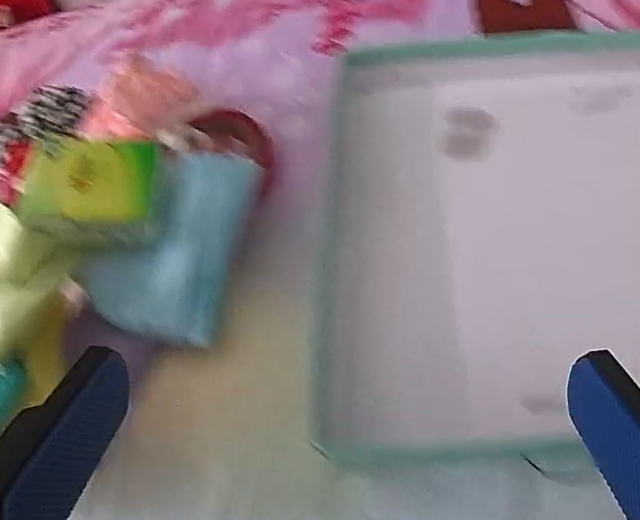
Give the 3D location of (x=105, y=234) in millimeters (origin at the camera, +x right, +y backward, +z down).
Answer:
(-92, -215, -9)

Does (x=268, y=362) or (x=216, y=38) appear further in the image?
(x=216, y=38)

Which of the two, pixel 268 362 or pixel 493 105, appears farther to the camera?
pixel 493 105

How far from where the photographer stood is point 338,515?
0.604 feet

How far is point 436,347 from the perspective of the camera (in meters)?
0.22

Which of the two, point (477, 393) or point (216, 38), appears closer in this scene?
point (477, 393)

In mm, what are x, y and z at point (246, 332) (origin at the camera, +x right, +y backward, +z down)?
(-33, -238, 33)

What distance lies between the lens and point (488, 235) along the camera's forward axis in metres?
0.24

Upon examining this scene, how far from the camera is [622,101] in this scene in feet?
0.88

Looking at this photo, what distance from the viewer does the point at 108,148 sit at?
0.733 ft

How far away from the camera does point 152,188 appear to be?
21.8cm

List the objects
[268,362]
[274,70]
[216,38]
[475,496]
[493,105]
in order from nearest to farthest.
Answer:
[475,496]
[268,362]
[493,105]
[274,70]
[216,38]

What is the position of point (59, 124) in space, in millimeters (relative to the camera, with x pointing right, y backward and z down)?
(-180, -322, -88)

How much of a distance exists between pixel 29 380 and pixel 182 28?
1.147 ft

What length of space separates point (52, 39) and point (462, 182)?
0.46 meters

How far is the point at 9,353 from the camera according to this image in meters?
0.18

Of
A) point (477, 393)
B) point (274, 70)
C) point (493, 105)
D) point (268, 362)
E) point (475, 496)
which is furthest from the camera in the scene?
point (274, 70)

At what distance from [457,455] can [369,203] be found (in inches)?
5.41

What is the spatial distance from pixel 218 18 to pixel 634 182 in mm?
355

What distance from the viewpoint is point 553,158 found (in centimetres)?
25.8

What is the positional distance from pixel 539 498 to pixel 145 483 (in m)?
0.16

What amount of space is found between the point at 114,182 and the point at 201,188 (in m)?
0.04

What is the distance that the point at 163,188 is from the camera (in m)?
0.23
